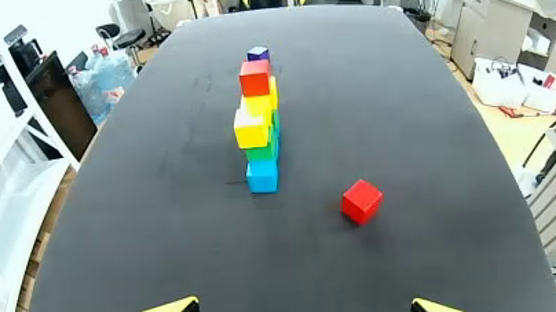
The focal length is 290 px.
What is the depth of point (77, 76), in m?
1.449
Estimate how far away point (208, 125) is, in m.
0.417
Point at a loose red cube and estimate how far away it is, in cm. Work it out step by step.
Pixel: (362, 202)
Endpoints: (345, 217), (375, 187)
Span in the image = √((375 − 345)² + (217 − 187)²) = 42 px
Actual span ≈ 4.6 cm
Distance = focal length × actual span ÷ span in the image = 290 × 4.6 ÷ 42 = 31.8 cm
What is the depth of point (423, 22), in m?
2.033
